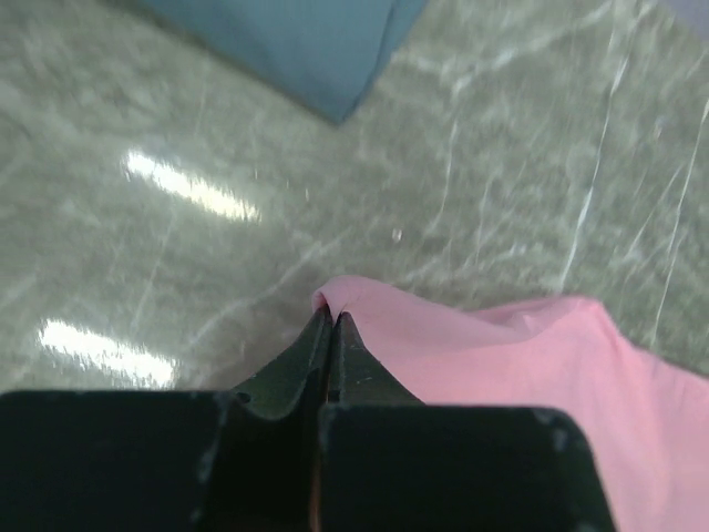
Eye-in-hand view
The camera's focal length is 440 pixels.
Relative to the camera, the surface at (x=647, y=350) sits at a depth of 0.378 metres.
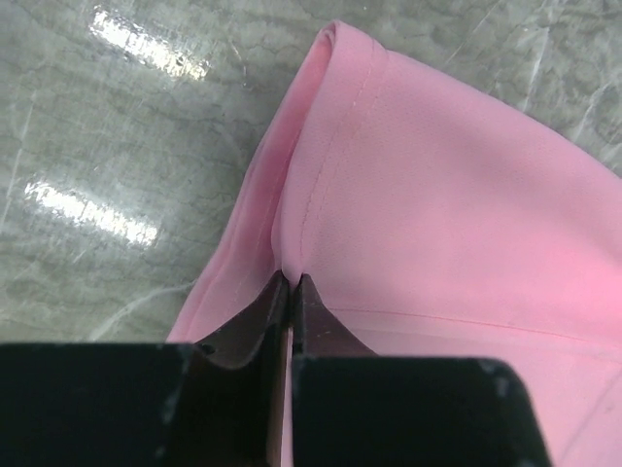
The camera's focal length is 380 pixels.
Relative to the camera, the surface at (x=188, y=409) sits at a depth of 0.037 metres.
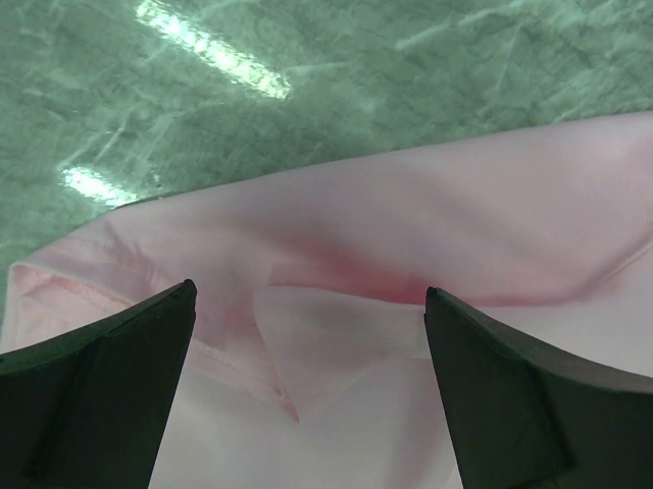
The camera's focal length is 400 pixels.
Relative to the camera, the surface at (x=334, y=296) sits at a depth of 0.187 metres.
